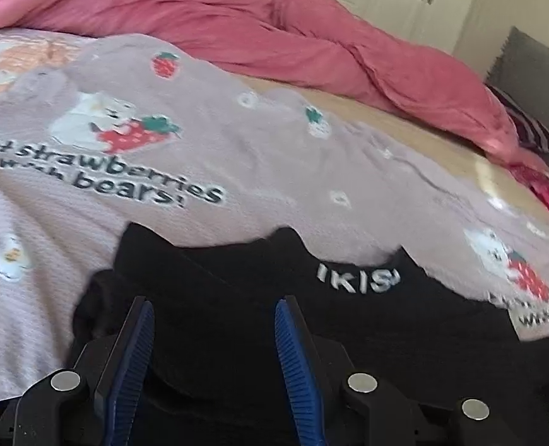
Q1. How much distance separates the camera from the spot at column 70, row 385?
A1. roughly 6.8 centimetres

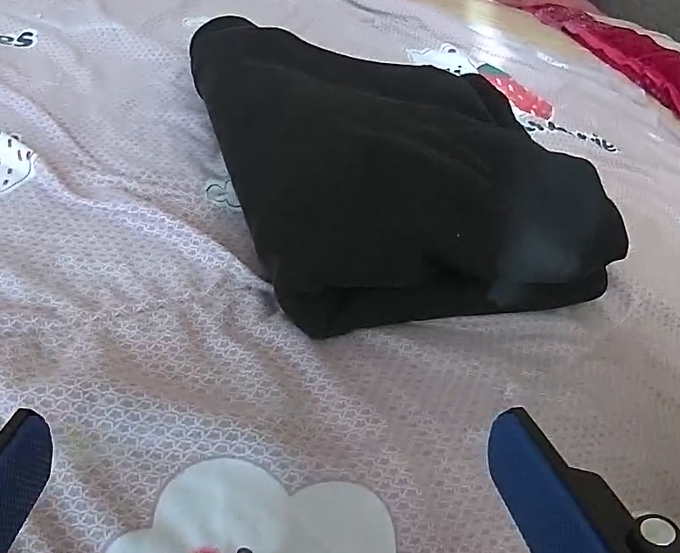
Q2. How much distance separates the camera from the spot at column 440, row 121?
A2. roughly 27.9 centimetres

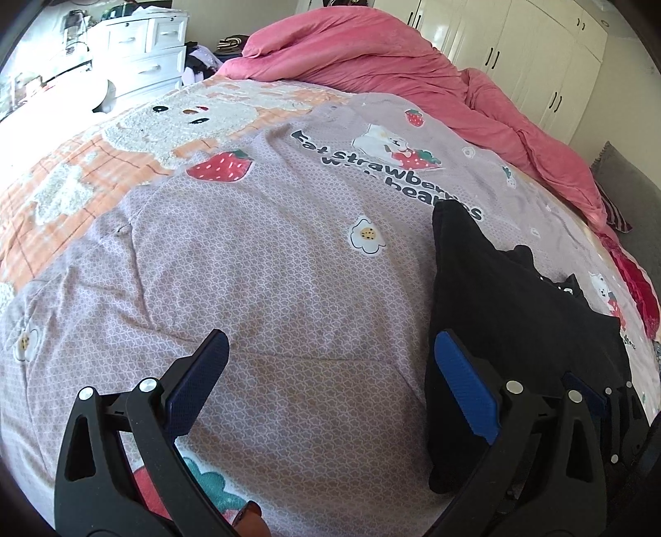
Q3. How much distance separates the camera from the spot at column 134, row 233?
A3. roughly 14.7 centimetres

